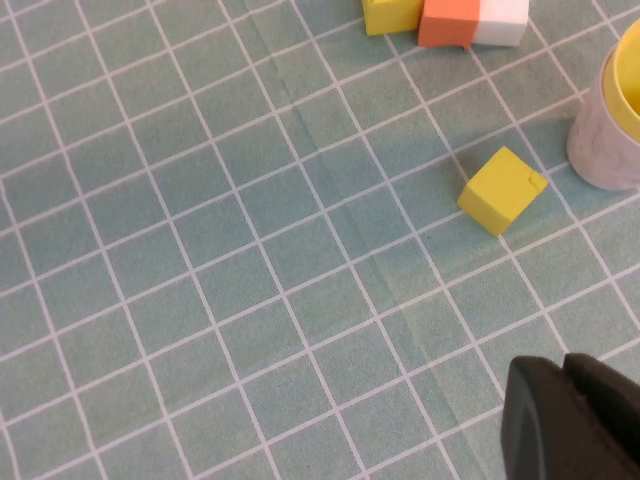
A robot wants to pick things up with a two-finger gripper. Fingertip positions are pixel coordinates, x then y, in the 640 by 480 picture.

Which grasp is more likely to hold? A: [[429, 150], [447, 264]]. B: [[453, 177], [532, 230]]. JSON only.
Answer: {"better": "B", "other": "slips"}

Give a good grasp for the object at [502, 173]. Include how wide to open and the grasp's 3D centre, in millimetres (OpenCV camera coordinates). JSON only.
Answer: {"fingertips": [[461, 170], [532, 227]], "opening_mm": 58, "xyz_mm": [112, -31, 394]}

